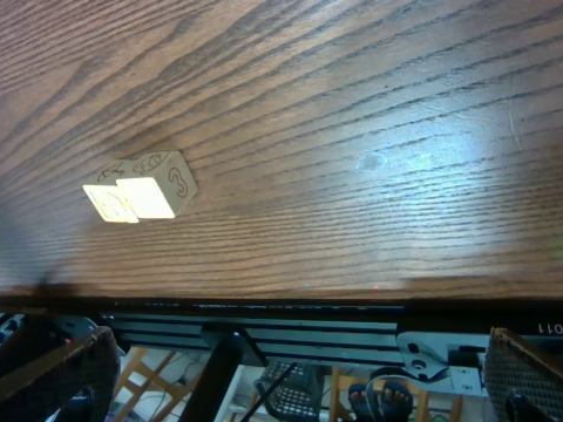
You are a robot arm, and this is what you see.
Do you know how wide the cream cube seen at (x=157, y=186) is? A rough figure will do.
4 centimeters.
Give me the range from the camera to the cream cube seen at (x=157, y=186). A rough figure will do.
22 centimeters.
